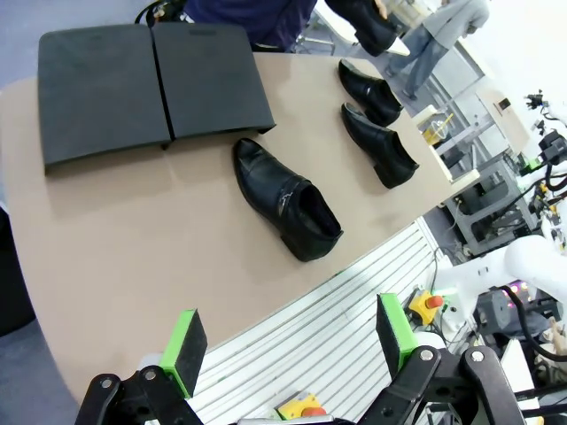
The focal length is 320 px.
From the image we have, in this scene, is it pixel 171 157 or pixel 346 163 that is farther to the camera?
pixel 346 163

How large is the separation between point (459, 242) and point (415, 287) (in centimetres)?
194.8

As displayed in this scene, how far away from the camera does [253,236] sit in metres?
0.575

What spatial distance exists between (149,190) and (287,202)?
9.29 inches

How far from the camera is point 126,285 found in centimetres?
43.2

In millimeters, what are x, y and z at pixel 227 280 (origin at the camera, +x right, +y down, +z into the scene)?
(-97, 104, 518)

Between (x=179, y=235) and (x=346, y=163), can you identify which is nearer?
(x=179, y=235)

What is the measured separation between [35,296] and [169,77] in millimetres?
422

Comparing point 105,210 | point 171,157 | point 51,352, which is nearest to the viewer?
point 51,352

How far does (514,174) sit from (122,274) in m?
2.772

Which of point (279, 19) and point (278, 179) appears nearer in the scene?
point (278, 179)

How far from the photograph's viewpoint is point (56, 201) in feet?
1.370

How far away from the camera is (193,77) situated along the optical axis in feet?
1.761

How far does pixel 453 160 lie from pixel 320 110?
2.188 metres

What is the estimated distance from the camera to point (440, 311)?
0.897 m

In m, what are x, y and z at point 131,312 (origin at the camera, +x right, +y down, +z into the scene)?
(-0.226, 0.139, 0.421)

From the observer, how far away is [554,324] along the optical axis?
1.799m

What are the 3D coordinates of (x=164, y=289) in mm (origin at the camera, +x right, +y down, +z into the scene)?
(-186, 110, 460)

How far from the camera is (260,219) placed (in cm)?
59.7

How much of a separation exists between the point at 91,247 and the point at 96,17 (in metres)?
2.094

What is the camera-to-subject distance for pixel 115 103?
44.7 cm

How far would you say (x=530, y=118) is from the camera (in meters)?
2.814

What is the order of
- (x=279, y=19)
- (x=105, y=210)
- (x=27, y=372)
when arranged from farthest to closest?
(x=27, y=372), (x=279, y=19), (x=105, y=210)
